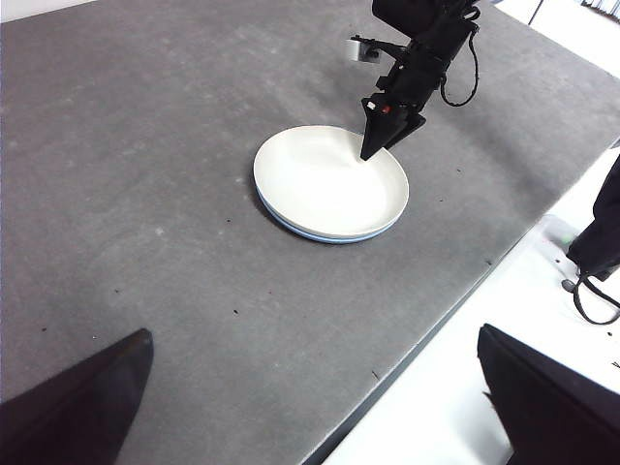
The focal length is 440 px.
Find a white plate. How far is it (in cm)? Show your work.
Pixel: (313, 178)
Edge pixels: (256, 182), (407, 182)
Span in pixels = 407 − 256 = 151 px
True span ≈ 19.9 cm
Depth = focal length × true span / span in pixels = 440 × 19.9 / 151 = 58.0 cm
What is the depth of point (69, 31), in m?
0.707
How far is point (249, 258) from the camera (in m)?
0.507
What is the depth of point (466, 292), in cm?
52.7
